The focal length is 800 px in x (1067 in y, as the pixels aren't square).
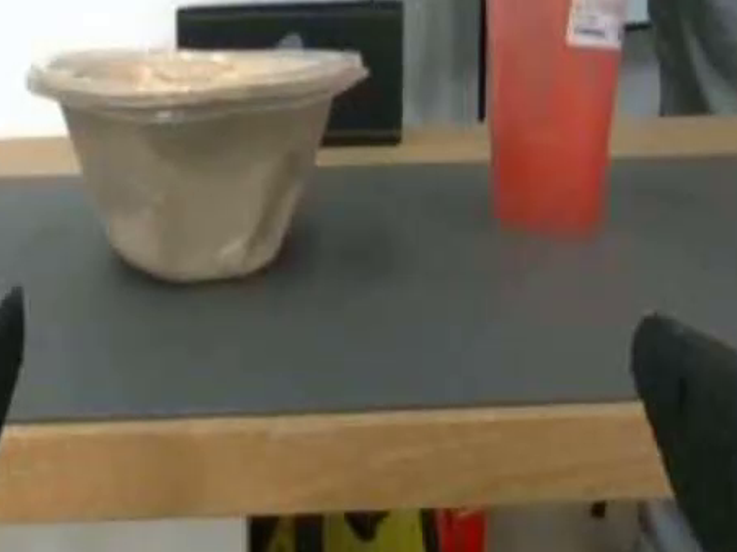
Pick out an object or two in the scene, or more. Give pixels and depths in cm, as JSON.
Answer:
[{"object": "dark mat", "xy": [397, 305], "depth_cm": 33.1}, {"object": "beige lidded bowl", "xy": [194, 150], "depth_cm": 30.4}]

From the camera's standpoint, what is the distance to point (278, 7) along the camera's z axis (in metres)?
0.721

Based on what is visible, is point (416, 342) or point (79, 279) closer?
point (416, 342)

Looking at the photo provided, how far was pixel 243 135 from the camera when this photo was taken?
0.309 metres

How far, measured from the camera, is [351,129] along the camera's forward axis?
2.413 feet

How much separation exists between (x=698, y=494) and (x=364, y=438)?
0.453ft

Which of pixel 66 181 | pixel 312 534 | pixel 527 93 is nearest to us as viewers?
pixel 527 93

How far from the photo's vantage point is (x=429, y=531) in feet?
4.101

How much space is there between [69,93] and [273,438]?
0.134 meters

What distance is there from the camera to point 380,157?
0.685 meters

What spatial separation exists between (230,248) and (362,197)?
177 mm

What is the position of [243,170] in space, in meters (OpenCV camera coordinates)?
(-0.050, -0.032, 0.319)

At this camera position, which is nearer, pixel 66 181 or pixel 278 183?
pixel 278 183

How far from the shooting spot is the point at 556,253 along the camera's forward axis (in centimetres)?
39.9

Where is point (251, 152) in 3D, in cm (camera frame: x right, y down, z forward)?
(-4.7, -3.7, 31.7)

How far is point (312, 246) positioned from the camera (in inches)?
15.95

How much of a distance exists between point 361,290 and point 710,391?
0.240m

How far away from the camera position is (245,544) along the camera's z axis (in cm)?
101.6
